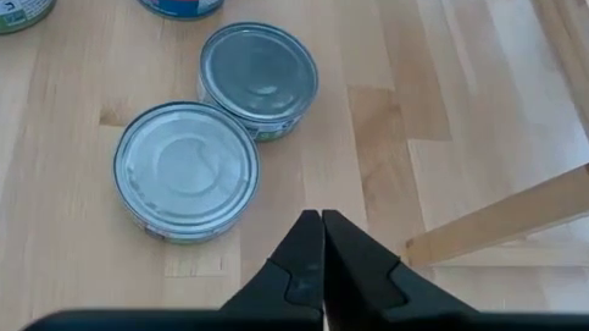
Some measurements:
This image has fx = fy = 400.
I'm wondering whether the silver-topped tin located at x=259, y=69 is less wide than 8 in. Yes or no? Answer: yes
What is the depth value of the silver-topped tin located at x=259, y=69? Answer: It's about 11.1 in away.
